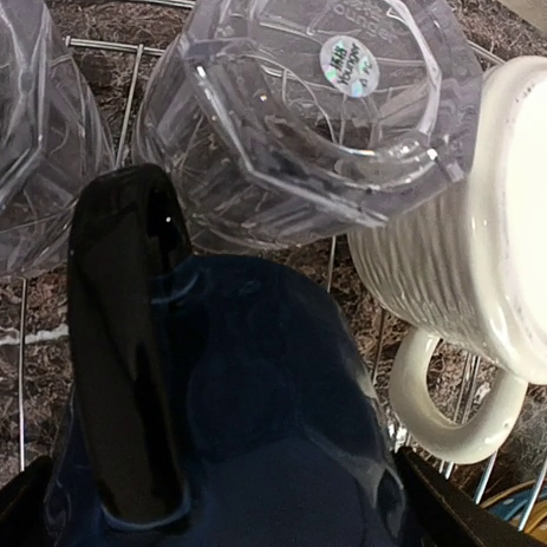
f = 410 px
If the mug at column 489, row 268 were knocked straight sideways toward the closer of the photo's left and right edges, which edge would it head for, left or right?
Answer:
right
Which direction of camera yaw, left or right, would take the mug at column 489, row 268 farther from the middle of the image?
Answer:
left
Would turning the camera left swing it away from or toward the dish rack at column 468, row 386?
Answer:
away from
